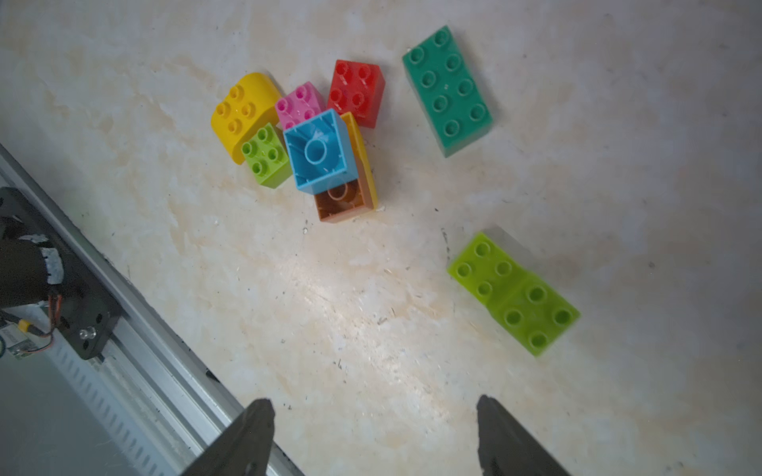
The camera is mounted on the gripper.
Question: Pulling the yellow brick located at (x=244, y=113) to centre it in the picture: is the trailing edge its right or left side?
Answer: left

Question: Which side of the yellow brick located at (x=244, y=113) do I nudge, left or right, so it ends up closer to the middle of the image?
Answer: left

